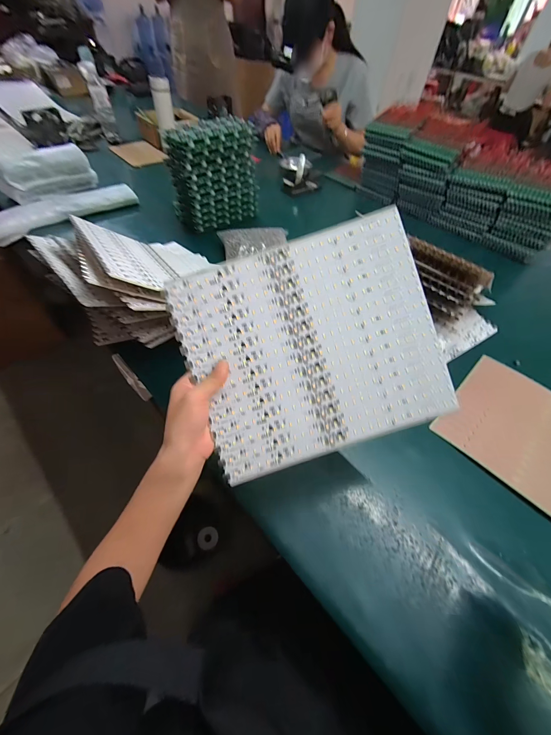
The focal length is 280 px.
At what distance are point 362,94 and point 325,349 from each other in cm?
159.6

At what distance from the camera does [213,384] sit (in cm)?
31.4

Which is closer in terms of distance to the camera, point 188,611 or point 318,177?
point 188,611

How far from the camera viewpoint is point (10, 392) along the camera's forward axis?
4.675 ft

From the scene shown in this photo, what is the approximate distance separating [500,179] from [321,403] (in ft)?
3.337

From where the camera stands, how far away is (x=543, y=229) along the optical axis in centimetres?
86.1

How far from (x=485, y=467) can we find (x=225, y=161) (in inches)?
36.45

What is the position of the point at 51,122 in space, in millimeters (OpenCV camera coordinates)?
(-910, -994, 1153)

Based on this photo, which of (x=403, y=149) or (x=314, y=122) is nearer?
(x=403, y=149)

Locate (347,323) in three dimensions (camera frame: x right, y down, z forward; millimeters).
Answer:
(84, -52, 334)

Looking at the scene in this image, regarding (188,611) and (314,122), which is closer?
(188,611)

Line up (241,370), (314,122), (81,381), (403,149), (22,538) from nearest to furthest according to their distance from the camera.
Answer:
(241,370) → (403,149) → (22,538) → (314,122) → (81,381)

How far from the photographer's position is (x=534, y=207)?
2.766ft

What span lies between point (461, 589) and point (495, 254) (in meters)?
1.047

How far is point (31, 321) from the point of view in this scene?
53.82 inches

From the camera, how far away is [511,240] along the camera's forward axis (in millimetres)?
923

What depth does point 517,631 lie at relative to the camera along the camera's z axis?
0.345 meters

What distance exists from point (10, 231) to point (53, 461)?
4.382 feet

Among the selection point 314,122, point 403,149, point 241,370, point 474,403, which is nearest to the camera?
point 241,370

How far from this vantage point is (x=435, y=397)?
0.334 metres

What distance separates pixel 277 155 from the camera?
54.27 inches

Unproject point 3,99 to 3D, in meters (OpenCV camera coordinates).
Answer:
(-1.576, -1.555, 1.649)

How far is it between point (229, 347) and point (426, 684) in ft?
1.415
